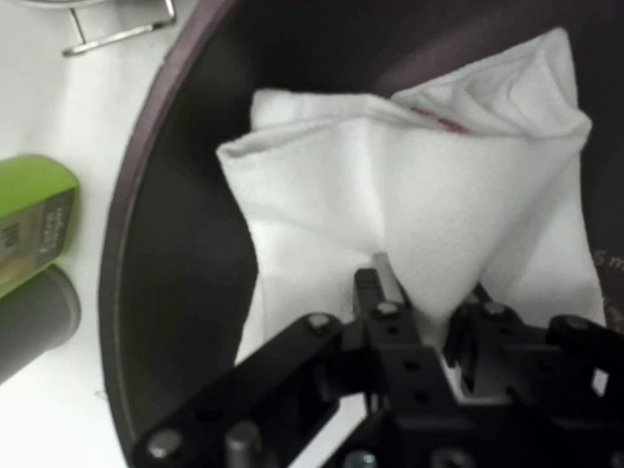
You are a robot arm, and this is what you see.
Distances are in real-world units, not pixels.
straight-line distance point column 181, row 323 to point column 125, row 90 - 8.9 cm
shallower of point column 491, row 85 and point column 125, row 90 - point column 491, row 85
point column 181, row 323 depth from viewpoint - 16.3 cm
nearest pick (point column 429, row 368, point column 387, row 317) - point column 429, row 368
